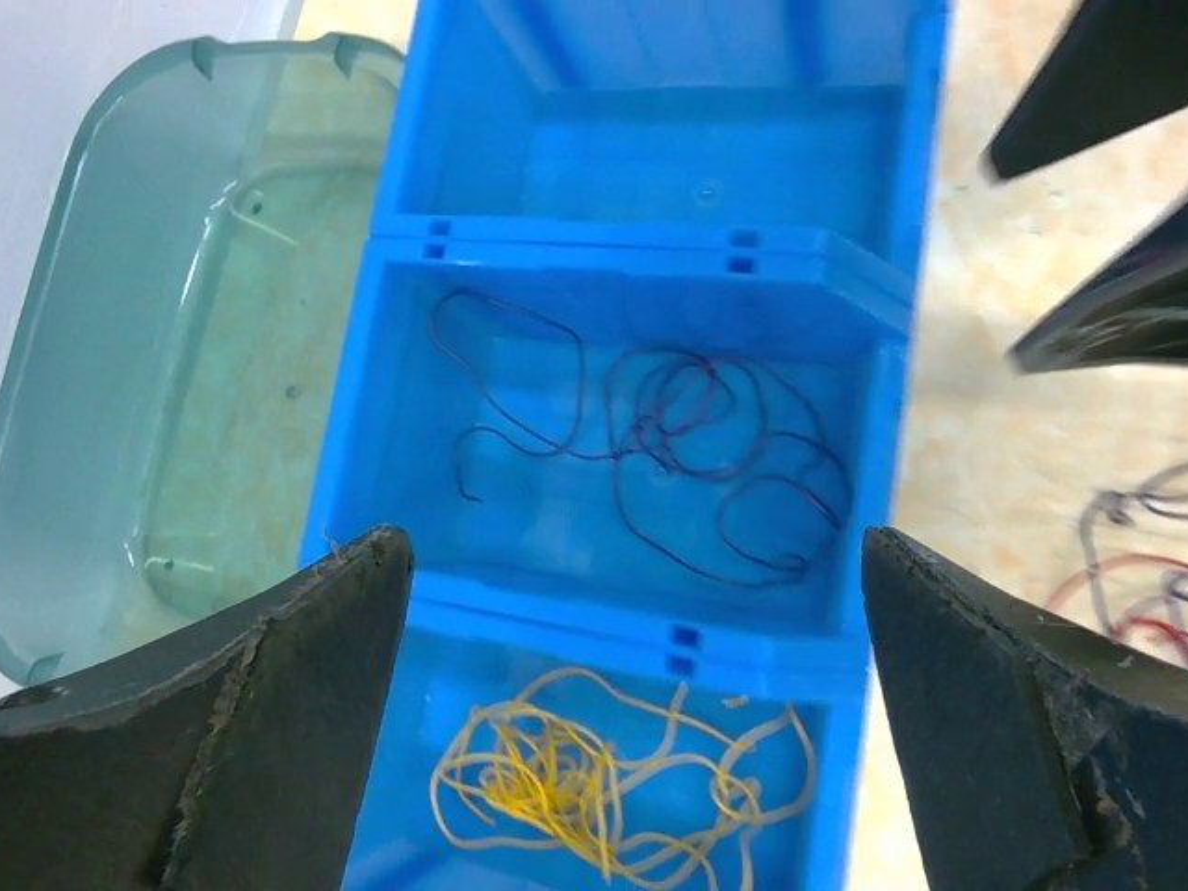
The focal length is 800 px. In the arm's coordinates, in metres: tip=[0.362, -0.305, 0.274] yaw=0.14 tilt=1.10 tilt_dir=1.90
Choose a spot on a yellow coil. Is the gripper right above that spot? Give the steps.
Yellow coil: pixel (552, 778)
Spot straight below the gripper: (812, 583)
Offset right in the image ≈ -0.114 m
Offset up in the image ≈ -0.087 m
Image right, in the arm's axes = (cos(yaw), sin(yaw)) = (cos(0.14), sin(0.14)) = (0.990, 0.140)
Image up, in the arm's axes = (-sin(yaw), cos(yaw)) = (-0.140, 0.990)
Move = offset right × image right + offset up × image up = -0.114 × (0.990, 0.140) + (-0.087) × (-0.140, 0.990) = (-0.101, -0.102) m
Goal = tip + move = (0.362, -0.305) + (-0.101, -0.102) = (0.261, -0.407) m
Length of the move = √((-0.101)² + (-0.102)²) = 0.144 m
Lined up (within 0.02 m)? 0.144 ≥ 0.02, so no
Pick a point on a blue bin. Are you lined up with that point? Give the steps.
Blue bin: pixel (617, 121)
Spot straight below the gripper: (812, 583)
Offset right in the image ≈ -0.099 m
Offset up in the image ≈ 0.262 m
Image right, in the arm's axes = (cos(yaw), sin(yaw)) = (cos(0.14), sin(0.14)) = (0.990, 0.140)
Image up, in the arm's axes = (-sin(yaw), cos(yaw)) = (-0.140, 0.990)
Move = offset right × image right + offset up × image up = -0.099 × (0.990, 0.140) + 0.262 × (-0.140, 0.990) = (-0.135, 0.246) m
Goal = tip + move = (0.362, -0.305) + (-0.135, 0.246) = (0.227, -0.059) m
Length of the move = √((-0.135)² + 0.246²) = 0.281 m
Lined up (within 0.02 m)? 0.281 ≥ 0.02, so no
